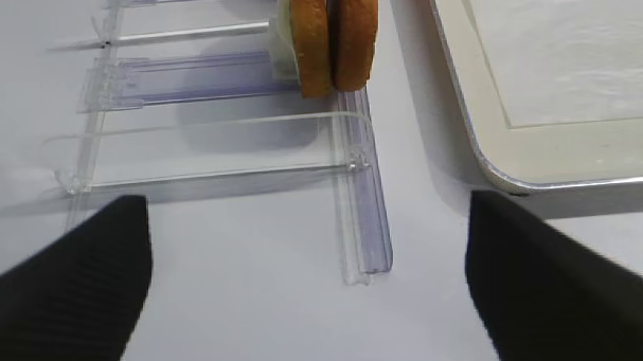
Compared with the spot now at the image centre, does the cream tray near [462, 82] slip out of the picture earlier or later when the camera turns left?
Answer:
earlier
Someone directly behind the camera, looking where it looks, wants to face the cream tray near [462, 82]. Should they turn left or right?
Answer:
right
